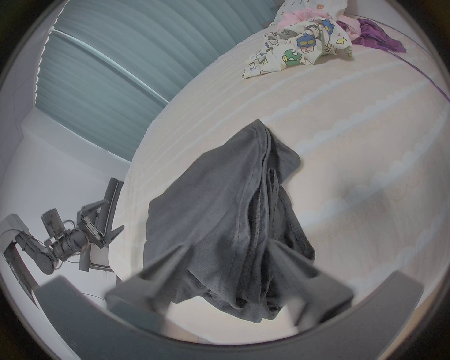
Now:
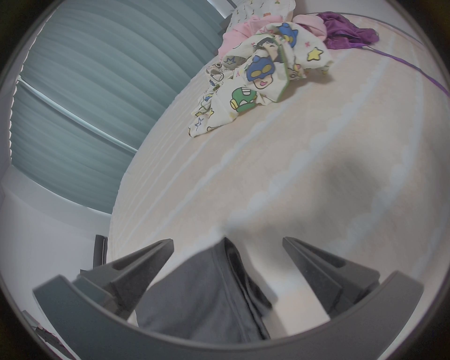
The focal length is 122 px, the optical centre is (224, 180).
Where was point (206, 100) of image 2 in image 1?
[261, 55]
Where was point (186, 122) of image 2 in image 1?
[236, 72]
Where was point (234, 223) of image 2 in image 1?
[277, 114]
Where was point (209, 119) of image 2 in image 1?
[263, 66]
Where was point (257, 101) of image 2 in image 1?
[301, 61]
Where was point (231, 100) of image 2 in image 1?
[283, 56]
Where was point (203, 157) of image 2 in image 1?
[255, 87]
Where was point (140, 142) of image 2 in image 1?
[175, 94]
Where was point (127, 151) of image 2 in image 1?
[159, 102]
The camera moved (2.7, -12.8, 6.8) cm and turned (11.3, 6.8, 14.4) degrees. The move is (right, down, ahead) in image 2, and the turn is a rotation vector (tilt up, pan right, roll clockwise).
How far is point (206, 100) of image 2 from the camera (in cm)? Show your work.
In image 1: (261, 55)
Lens distortion: too large to triangulate
Depth by eye ≈ 23.3 cm
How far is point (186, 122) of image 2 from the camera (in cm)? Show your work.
In image 1: (236, 72)
Lens distortion: too large to triangulate
Depth by eye ≈ 34.5 cm
